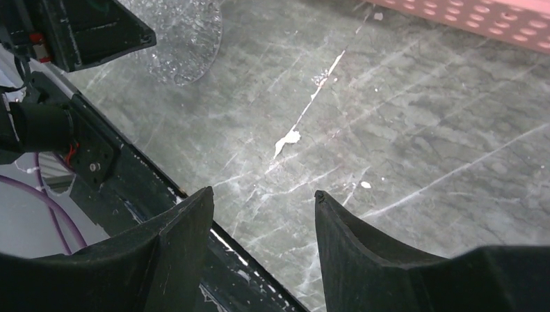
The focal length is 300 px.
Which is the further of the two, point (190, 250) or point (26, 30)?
point (26, 30)

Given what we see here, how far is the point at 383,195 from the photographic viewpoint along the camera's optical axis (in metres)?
0.26

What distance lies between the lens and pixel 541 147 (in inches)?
8.43

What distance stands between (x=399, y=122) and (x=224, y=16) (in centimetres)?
20.3

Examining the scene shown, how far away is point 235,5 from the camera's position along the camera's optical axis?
30.4 cm

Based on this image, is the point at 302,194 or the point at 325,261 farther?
the point at 302,194

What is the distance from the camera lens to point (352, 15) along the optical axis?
260 mm

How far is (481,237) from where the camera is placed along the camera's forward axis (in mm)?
233

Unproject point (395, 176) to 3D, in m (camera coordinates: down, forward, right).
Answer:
(0.017, 0.254, 0.101)

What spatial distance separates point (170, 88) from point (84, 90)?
0.15 meters

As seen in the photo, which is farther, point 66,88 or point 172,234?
point 66,88

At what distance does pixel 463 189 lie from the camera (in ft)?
0.77

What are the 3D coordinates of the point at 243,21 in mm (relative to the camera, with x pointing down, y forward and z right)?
(-134, 302, -32)

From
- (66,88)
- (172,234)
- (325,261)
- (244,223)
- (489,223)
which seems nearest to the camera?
(172,234)

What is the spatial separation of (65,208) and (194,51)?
30.7 centimetres

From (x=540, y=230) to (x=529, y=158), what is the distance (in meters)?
0.05

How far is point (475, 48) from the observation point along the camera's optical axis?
226 millimetres

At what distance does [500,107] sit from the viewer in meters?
0.22

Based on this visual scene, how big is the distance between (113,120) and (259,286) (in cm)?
27.4

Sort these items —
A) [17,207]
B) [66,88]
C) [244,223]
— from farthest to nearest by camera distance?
[17,207], [66,88], [244,223]

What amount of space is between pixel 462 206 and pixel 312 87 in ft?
0.52

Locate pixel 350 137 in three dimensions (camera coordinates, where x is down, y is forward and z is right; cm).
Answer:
(-1.6, 26.7, 6.6)

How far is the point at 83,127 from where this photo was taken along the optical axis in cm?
39.4
